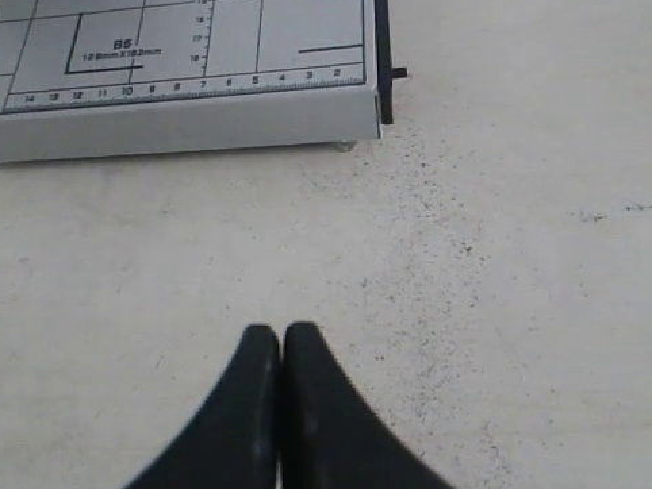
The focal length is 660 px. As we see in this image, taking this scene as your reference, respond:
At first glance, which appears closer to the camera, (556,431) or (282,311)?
(556,431)

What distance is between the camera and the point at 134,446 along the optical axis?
0.746ft

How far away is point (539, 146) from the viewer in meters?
0.255

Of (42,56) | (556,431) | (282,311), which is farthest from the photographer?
(42,56)

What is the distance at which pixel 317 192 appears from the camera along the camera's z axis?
0.261m

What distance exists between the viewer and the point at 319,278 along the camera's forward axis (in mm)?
244

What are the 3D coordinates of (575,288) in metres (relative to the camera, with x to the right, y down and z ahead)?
(0.082, 0.014, 0.230)

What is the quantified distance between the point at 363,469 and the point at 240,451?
0.014 metres

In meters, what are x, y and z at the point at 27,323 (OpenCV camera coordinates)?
(-0.114, 0.030, 0.253)

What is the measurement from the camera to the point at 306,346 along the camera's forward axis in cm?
10.7

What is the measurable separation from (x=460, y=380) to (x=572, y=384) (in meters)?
0.033

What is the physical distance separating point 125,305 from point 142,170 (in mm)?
60

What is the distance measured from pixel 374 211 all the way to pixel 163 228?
0.084m

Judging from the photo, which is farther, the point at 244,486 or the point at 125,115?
the point at 125,115

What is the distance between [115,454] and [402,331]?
105 millimetres

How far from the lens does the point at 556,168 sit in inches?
9.85

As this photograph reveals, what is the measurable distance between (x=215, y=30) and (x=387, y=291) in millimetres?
121

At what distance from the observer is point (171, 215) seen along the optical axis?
265 mm

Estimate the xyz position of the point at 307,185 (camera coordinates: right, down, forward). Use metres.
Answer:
(-0.007, -0.023, 0.262)

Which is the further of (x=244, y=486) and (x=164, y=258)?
(x=164, y=258)

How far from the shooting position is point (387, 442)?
82 mm

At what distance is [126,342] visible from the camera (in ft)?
0.801

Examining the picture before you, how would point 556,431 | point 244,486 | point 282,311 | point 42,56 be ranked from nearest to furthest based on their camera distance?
point 244,486, point 556,431, point 282,311, point 42,56
